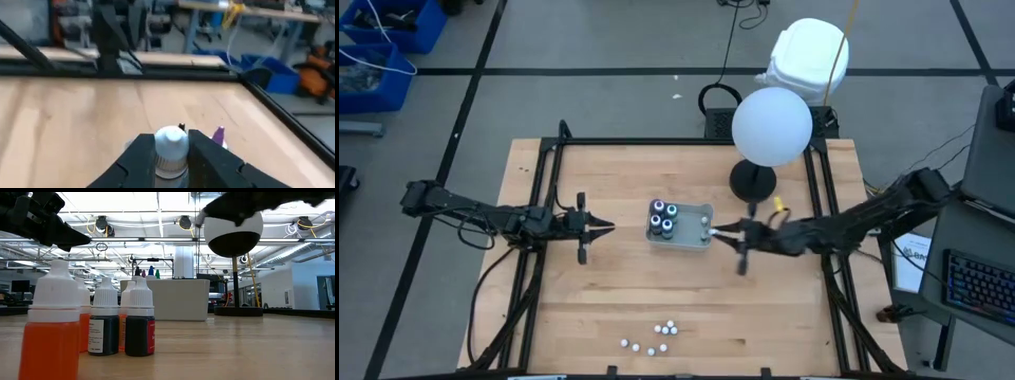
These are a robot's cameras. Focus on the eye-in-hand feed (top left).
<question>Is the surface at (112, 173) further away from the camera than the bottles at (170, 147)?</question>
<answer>no</answer>
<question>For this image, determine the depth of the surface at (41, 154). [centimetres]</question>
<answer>Roughly 38.0 centimetres.</answer>
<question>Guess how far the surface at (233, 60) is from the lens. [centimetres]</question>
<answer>289.8 centimetres, roughly.</answer>
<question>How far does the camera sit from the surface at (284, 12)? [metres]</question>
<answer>The camera is 2.477 metres from the surface at (284, 12).</answer>
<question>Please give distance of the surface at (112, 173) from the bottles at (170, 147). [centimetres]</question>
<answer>That's roughly 3.5 centimetres.</answer>
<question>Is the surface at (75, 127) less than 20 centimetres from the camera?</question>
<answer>no</answer>
